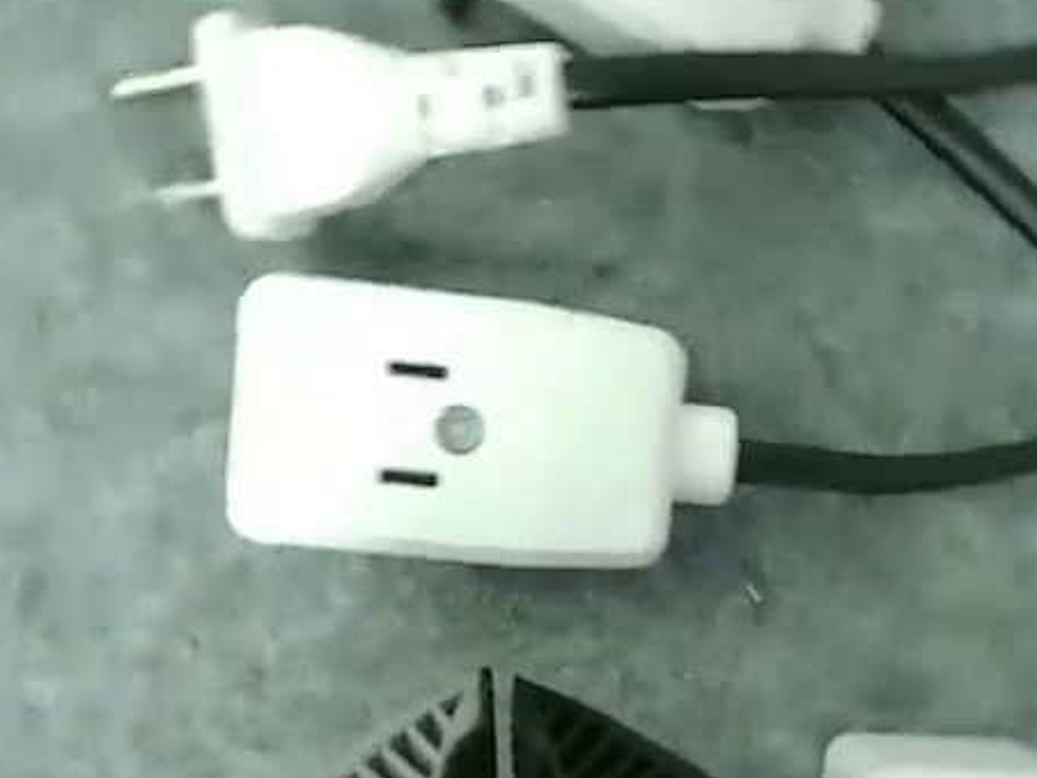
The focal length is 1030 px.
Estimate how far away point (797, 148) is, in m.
0.135
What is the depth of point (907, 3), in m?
0.134
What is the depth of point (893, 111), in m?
0.130
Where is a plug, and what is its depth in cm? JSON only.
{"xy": [322, 115], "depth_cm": 11.2}
